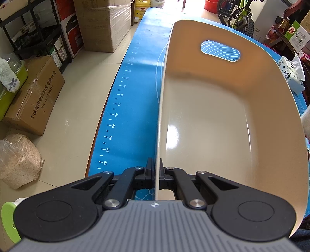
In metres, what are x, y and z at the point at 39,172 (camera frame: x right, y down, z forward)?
(-0.599, 0.236, 0.544)

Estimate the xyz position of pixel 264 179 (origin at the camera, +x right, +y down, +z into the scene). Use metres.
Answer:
(0.186, 0.091, 0.183)

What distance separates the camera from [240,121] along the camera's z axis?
9.71 inches

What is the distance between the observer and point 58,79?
693 millimetres

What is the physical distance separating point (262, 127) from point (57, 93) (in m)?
0.949

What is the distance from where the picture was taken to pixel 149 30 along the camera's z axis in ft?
1.107

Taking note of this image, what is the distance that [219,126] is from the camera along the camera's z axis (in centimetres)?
23.8

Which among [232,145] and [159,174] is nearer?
[159,174]

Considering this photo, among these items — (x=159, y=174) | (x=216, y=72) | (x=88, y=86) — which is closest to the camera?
(x=159, y=174)

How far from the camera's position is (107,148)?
0.687 ft

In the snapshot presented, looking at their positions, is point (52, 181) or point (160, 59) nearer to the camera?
point (160, 59)

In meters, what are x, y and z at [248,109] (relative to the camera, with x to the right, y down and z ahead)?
(0.193, -0.037, 0.255)

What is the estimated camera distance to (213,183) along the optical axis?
0.260 feet

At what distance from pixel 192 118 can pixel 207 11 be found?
2195 millimetres

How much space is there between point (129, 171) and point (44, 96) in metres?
0.774

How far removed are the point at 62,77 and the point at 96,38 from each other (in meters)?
0.342

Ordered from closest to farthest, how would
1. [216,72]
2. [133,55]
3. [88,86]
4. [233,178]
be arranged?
1. [233,178]
2. [216,72]
3. [133,55]
4. [88,86]

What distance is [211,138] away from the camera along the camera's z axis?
0.747 ft

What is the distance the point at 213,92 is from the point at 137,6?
4.233 ft

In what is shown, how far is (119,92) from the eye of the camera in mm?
252

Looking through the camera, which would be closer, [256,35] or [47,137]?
[47,137]

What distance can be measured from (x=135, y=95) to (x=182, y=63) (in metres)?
0.107

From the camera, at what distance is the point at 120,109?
239 mm
